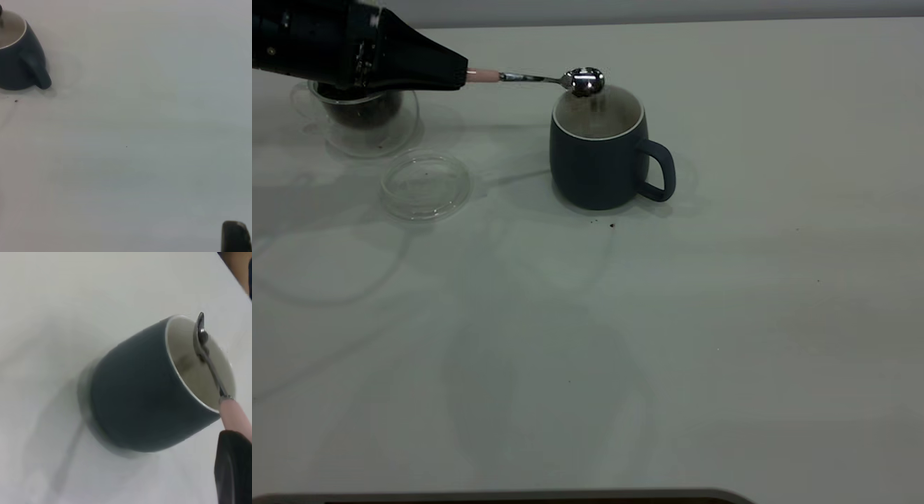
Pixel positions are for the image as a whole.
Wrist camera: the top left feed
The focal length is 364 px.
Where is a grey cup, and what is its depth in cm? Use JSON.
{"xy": [10, 60], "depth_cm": 50.2}
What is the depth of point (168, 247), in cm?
45.8
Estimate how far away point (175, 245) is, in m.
0.459
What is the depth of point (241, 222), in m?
0.475
